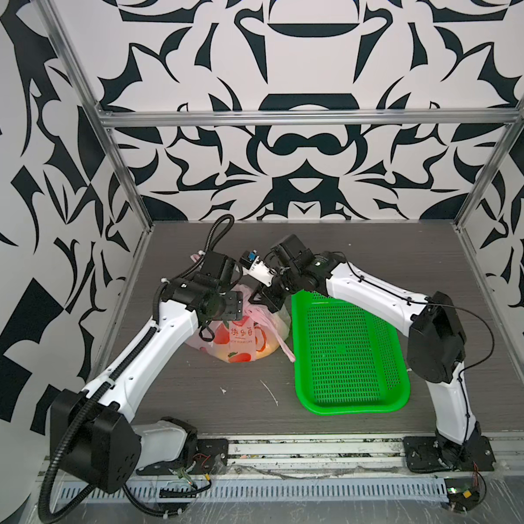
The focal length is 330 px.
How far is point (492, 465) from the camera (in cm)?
73.7
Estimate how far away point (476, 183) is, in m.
1.15
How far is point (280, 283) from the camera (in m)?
0.75
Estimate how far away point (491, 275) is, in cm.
111.4
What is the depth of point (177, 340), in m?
0.52
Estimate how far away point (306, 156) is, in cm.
108.5
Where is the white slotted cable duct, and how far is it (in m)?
(392, 488), 0.718 m
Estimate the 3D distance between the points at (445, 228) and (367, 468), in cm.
88.6
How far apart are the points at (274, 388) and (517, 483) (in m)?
0.57
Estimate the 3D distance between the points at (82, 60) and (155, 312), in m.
0.76
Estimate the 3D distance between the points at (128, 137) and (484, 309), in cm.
122.5
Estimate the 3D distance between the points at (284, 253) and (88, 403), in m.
0.42
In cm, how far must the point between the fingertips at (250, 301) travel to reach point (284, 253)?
20.3
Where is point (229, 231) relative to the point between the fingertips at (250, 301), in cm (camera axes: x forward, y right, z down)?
-12.4, -2.9, -16.8
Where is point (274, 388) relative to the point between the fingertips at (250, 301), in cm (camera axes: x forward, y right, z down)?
1.2, 6.0, 22.7
